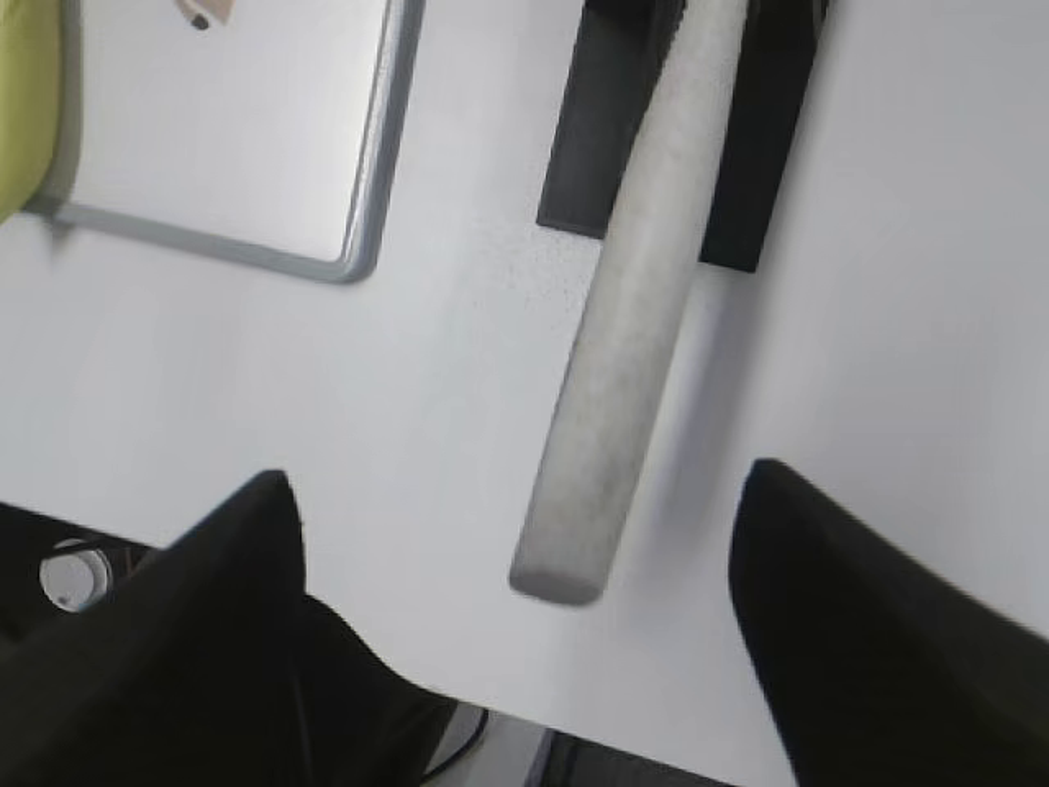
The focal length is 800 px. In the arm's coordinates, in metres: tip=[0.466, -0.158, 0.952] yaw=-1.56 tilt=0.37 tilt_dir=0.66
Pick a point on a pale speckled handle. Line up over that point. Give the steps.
Pale speckled handle: at (607, 410)
Going straight down, the gripper lands at: (550, 485)
Gap right in the picture ≈ 0.010 m
Gap up in the picture ≈ 0.014 m
Picture right, in the arm's axes = (cos(yaw), sin(yaw)) = (cos(-1.56), sin(-1.56)) = (0.011, -1.000)
Picture up, in the arm's axes = (-sin(yaw), cos(yaw)) = (1.000, 0.011)
Move = gap right * picture right + gap up * picture up = 0.010 * (0.011, -1.000) + 0.014 * (1.000, 0.011) = (0.014, -0.010) m
New position = tip + move = (0.466, -0.158) + (0.014, -0.010) = (0.480, -0.168) m
Length of the move = sqrt(0.014^2 + (-0.010)^2) = 0.017 m
Lined up before moving (within 0.02 m)? 0.017 < 0.02, so yes
